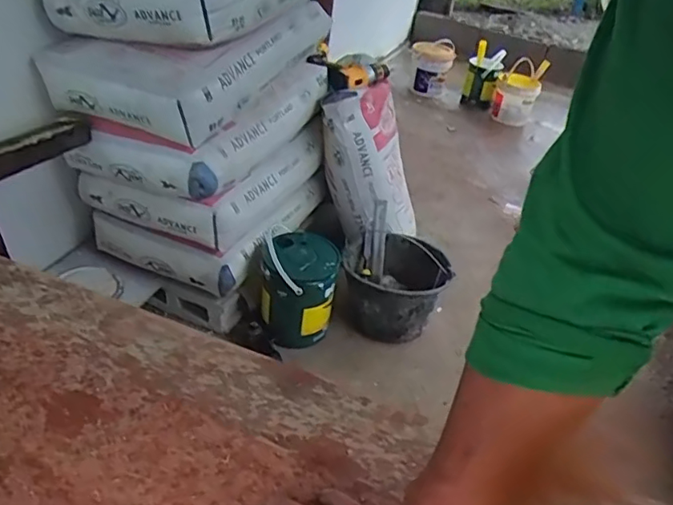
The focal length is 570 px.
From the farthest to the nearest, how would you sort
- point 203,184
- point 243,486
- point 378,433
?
point 203,184
point 378,433
point 243,486

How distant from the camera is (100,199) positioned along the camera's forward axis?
3.979 ft

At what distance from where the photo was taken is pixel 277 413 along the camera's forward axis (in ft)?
1.761

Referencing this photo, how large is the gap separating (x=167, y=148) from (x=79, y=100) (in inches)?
6.82

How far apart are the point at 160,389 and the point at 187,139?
0.578 m

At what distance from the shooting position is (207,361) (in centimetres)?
58.0

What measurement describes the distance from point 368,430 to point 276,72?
84.6 cm

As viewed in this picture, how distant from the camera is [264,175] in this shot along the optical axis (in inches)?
49.56

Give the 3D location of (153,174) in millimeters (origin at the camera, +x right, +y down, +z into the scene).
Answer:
(-347, -148, 1086)

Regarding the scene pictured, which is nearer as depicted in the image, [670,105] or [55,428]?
[670,105]

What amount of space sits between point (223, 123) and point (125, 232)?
387mm

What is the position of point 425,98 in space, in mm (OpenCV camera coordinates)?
(424, -732, 2717)

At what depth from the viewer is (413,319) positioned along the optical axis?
1.340 m

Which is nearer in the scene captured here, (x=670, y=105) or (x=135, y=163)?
(x=670, y=105)

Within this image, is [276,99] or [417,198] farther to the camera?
[417,198]

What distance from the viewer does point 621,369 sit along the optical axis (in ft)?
1.020

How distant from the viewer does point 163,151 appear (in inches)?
41.06

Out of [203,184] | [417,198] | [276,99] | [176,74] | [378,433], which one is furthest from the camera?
[417,198]

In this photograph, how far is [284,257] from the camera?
4.128ft

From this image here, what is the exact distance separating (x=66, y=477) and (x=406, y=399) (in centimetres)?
88.2

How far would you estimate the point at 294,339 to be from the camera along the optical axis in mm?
1329

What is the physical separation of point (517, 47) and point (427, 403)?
6.565ft

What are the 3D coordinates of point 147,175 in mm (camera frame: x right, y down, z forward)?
(-361, -148, 1094)
